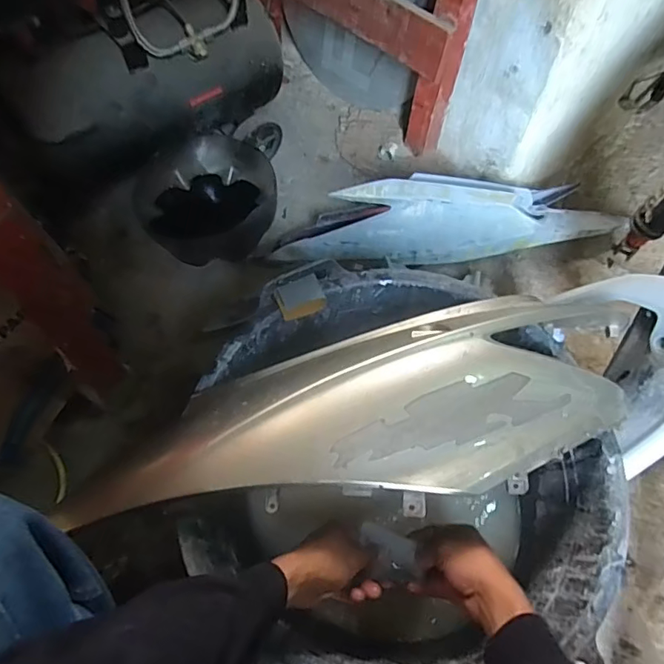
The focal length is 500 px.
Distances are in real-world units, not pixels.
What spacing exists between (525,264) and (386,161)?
359 mm

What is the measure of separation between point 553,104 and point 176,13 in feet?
2.139

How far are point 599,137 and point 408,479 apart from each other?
3.327 feet

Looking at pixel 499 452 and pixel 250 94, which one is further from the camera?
pixel 250 94

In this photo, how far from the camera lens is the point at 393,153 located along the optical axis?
1049 mm

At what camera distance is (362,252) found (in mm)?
908

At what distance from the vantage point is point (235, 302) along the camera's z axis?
0.859 meters

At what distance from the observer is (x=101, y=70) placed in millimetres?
769

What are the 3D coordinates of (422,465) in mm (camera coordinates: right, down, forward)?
(85, 124, 465)

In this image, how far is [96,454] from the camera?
2.554ft

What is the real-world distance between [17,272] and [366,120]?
2.743 ft

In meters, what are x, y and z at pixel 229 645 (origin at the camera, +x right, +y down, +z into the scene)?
(-0.074, 0.226, 0.360)

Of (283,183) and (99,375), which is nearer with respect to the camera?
(99,375)

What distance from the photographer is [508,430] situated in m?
0.495

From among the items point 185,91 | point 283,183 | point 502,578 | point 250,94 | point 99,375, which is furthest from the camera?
point 283,183

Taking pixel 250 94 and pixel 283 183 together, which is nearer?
pixel 250 94

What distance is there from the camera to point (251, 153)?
3.213 feet

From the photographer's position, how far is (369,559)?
1.699 ft

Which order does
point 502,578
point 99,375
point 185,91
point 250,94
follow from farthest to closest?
point 250,94
point 185,91
point 99,375
point 502,578

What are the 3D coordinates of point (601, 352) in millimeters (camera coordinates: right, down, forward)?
(477, 36, 883)

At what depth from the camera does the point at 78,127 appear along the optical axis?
0.756 metres

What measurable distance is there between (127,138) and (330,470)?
681 millimetres

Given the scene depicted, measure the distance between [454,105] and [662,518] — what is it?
2.608 feet
